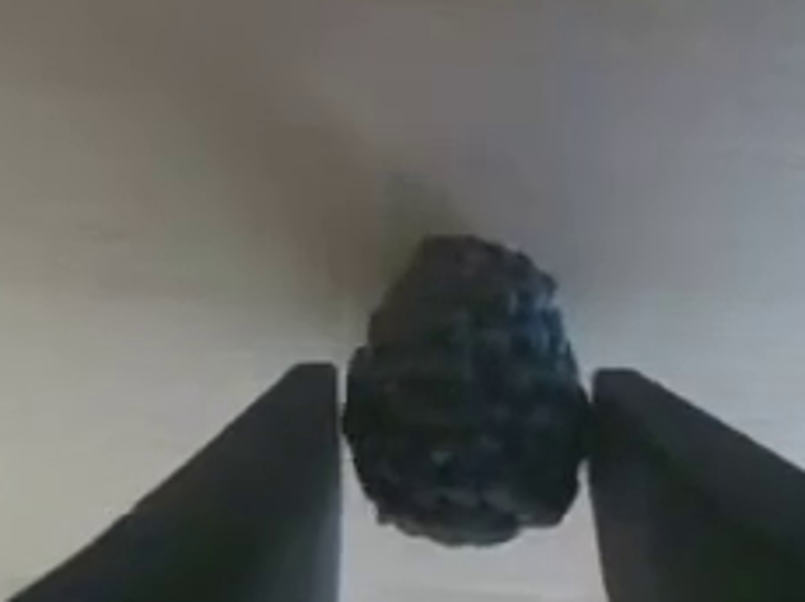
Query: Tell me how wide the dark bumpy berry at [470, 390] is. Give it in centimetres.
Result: 2
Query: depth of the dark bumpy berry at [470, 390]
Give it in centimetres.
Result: 10
